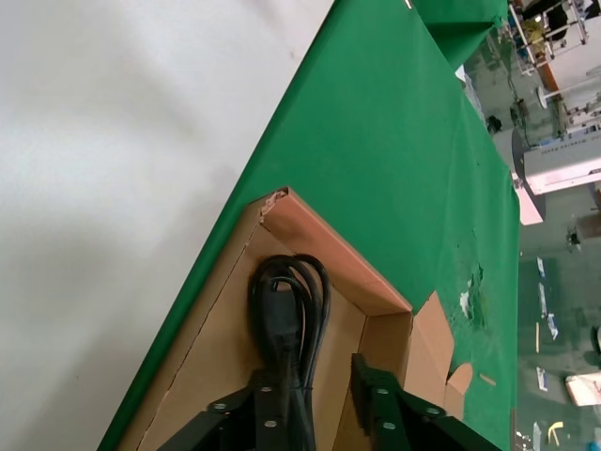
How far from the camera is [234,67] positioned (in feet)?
1.03

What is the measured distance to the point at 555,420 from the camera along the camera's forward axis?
290.8cm

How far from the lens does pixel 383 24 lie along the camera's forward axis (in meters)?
0.53

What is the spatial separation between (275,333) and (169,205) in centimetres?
11.7

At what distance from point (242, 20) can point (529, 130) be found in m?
5.11

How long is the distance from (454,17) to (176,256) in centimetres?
120.1

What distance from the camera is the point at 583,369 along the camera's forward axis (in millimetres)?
3753

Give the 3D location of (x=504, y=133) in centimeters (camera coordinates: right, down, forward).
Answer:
(154.6, -72.0, 279.0)

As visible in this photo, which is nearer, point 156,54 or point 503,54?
point 156,54

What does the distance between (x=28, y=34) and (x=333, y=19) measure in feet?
1.11

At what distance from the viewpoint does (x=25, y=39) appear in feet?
0.67

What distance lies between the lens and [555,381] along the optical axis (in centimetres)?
311.8

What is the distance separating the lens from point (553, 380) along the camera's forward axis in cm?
309.4

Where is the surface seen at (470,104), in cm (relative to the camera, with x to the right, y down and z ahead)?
(33.8, -24.9, 73.8)

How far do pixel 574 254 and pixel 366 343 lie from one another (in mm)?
5517

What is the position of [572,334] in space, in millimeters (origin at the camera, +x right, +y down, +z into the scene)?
(2823, 1109, 3805)

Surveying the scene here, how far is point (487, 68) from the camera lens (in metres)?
3.79

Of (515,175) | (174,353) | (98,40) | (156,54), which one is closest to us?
(174,353)

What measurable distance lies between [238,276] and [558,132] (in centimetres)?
698.0

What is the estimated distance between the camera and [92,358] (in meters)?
0.20

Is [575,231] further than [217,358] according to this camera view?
Yes

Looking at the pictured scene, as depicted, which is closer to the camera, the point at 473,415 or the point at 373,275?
the point at 373,275

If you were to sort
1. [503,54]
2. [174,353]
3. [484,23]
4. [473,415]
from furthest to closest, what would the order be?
[503,54]
[484,23]
[473,415]
[174,353]
